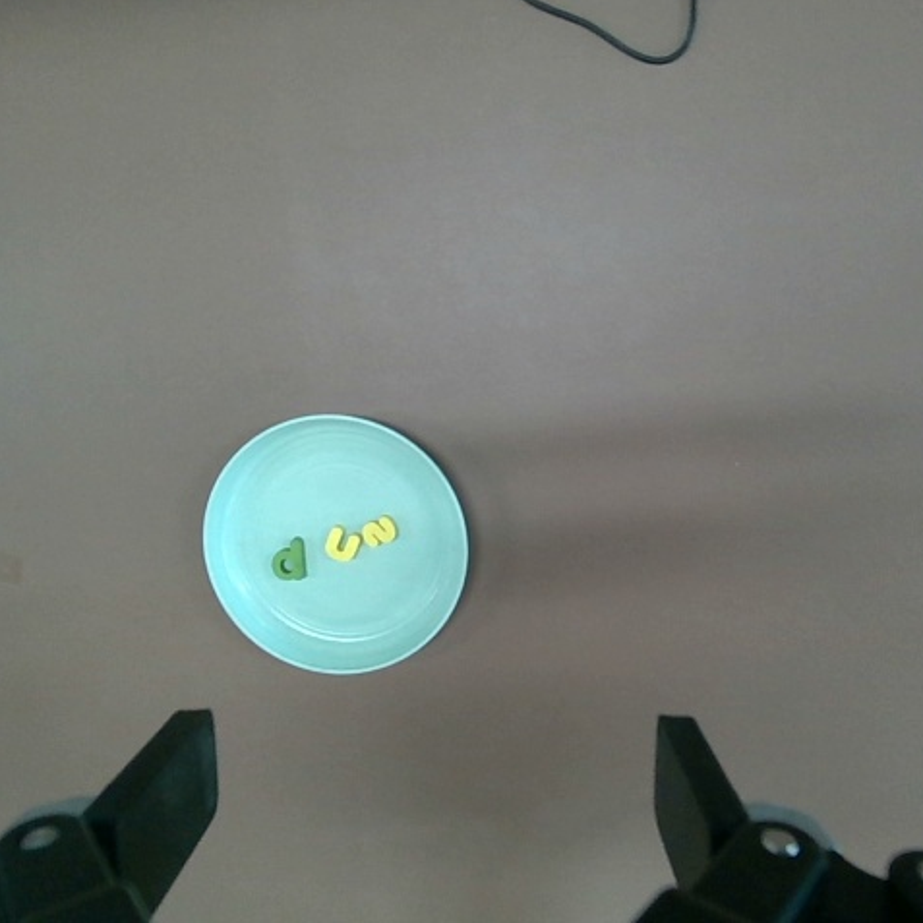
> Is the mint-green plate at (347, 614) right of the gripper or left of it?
left
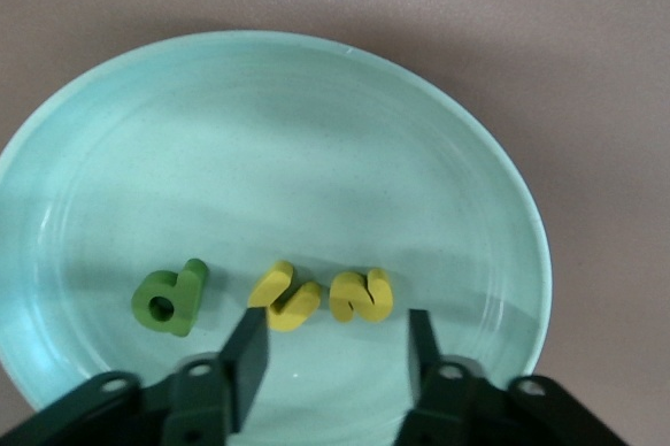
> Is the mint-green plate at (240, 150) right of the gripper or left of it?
left
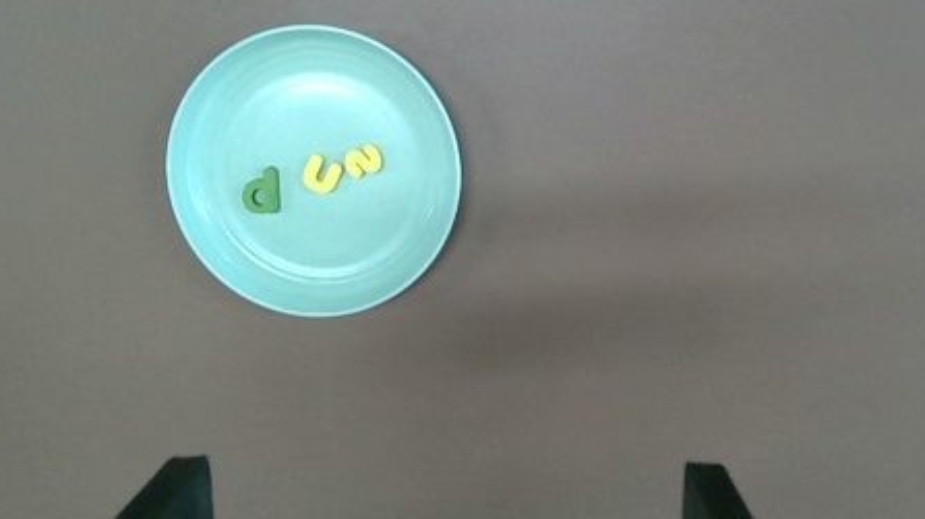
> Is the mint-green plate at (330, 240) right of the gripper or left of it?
left
